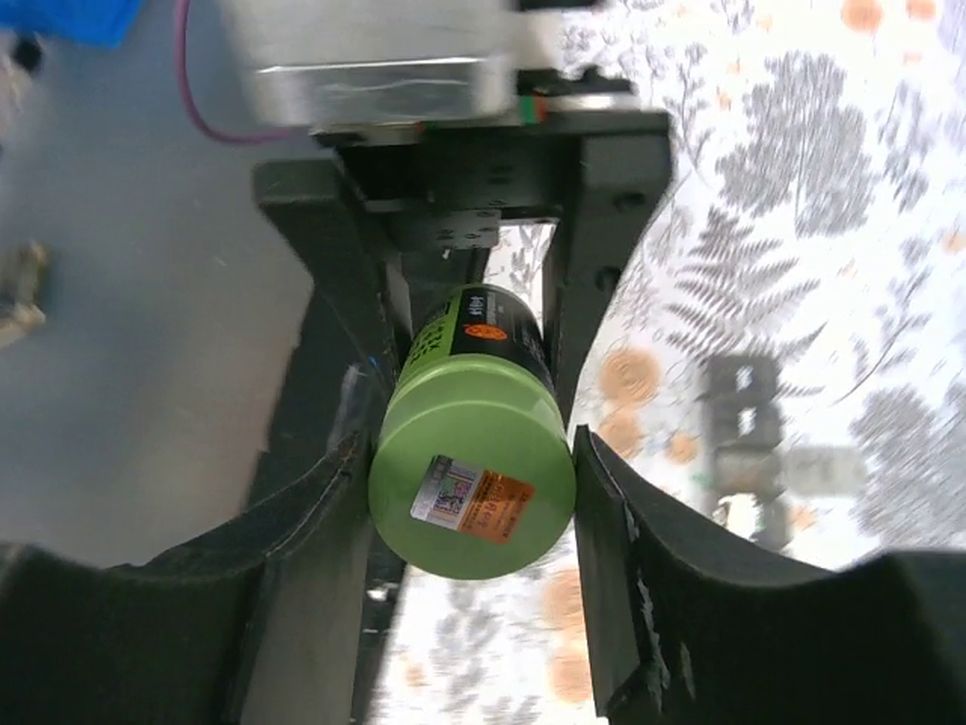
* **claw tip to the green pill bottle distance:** 0.013 m
